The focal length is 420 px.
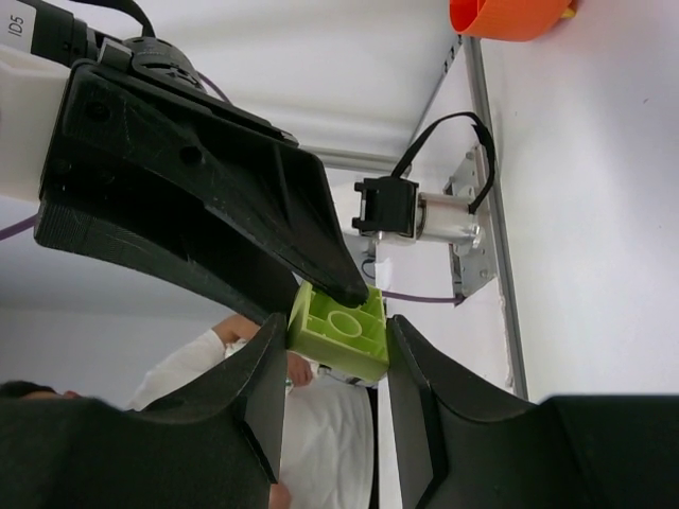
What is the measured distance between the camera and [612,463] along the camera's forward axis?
31 mm

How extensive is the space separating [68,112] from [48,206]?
0.122 ft

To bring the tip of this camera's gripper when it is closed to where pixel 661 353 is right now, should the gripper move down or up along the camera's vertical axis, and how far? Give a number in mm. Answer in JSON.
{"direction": "down", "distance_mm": 42}

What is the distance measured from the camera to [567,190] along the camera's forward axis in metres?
0.392

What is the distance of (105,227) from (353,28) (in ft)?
2.207

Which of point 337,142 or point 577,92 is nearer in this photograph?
point 577,92

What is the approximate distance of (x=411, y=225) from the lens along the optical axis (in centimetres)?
52.2

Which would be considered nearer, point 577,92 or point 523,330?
point 577,92

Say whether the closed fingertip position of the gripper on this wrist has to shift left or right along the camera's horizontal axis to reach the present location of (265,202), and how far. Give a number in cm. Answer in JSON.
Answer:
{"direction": "left", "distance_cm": 2.9}

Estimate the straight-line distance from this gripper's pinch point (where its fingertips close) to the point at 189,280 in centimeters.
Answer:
6.6

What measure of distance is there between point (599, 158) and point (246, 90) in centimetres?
69.8

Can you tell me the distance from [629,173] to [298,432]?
94.7 cm

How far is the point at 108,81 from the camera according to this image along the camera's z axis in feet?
0.447

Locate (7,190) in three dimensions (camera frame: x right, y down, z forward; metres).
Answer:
(-0.132, -0.027, 0.160)

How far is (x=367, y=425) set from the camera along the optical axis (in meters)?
1.076

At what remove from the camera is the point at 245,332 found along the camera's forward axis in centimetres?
108.5

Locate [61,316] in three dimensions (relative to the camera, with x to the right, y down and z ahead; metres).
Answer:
(-1.359, 0.270, 1.961)

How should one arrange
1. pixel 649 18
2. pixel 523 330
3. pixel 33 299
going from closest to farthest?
pixel 649 18
pixel 523 330
pixel 33 299

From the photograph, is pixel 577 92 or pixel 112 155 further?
pixel 577 92

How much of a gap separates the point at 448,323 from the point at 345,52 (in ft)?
1.680

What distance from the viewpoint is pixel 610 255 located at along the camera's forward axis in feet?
1.088

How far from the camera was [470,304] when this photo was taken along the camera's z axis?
564 millimetres

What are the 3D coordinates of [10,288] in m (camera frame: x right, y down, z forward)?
(-1.464, 0.127, 1.792)

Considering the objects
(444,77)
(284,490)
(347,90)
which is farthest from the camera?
(284,490)

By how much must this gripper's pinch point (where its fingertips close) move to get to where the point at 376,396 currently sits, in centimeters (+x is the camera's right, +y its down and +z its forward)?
(8.1, 34.9, 98.5)

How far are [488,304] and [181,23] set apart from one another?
2.240 feet

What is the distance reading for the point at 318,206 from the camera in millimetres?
186
